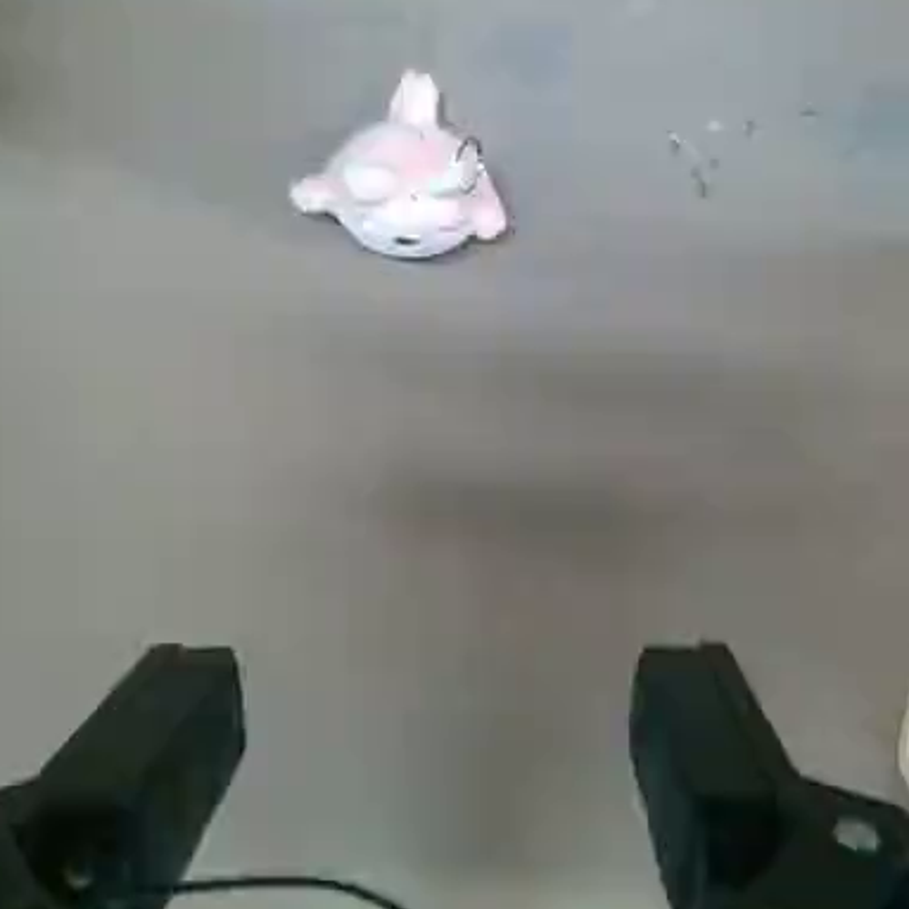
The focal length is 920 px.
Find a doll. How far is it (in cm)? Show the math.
Pixel: (404, 191)
Endpoints: (353, 133), (464, 243)
Size in pixels = sqrt((464 - 353)^2 + (243 - 133)^2) = 156 px
Physical size ≈ 7.8 cm
Distance from the camera = focal length * physical size / size in pixels = 920 * 7.8 / 156 = 46.0 cm
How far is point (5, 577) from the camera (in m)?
0.567
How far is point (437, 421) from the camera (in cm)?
53.8
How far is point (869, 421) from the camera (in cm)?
53.1
